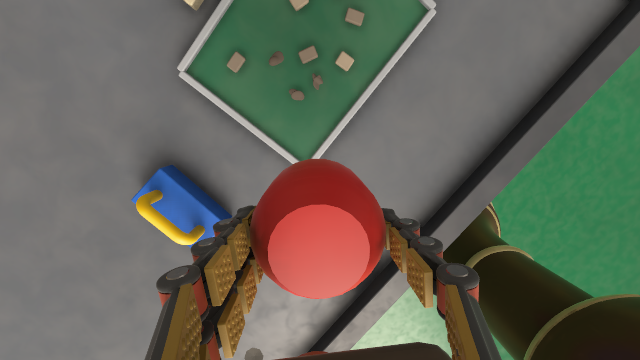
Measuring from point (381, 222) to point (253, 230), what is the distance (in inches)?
2.81

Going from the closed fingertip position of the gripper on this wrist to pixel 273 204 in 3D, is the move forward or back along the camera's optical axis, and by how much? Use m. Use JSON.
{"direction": "back", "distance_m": 0.031}

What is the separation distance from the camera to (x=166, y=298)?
9.1 cm

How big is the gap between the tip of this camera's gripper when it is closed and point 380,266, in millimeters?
217

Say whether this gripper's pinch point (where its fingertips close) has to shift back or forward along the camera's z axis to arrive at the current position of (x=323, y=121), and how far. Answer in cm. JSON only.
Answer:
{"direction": "forward", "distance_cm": 13.0}

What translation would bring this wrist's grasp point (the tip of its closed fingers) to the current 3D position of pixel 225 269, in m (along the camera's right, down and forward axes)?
(-0.041, 0.001, -0.053)

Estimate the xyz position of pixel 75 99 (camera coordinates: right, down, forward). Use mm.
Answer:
(-274, -90, 286)

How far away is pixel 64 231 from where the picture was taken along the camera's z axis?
0.318m

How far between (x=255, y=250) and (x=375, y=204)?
0.234 feet

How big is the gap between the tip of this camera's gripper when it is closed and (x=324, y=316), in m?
0.251

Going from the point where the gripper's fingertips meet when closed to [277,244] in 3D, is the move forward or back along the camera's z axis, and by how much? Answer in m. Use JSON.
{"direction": "back", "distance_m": 0.036}

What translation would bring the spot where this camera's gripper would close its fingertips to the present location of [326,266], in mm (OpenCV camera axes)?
(4, 7, -33)

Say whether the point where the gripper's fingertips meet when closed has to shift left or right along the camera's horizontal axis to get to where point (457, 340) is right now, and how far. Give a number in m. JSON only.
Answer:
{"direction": "right", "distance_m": 0.041}

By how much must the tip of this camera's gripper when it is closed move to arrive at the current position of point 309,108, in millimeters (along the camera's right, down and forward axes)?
(-12, -119, 127)

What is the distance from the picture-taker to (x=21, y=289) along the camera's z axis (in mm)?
333

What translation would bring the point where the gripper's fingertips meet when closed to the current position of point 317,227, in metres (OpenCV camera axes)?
(-0.001, -0.014, -0.038)

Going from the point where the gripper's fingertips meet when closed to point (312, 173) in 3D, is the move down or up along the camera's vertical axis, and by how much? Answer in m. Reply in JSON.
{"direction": "up", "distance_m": 0.041}

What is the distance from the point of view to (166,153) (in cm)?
30.4

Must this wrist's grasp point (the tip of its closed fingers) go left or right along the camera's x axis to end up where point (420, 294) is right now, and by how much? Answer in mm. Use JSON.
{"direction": "right", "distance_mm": 44}

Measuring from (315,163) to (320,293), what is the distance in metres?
0.076
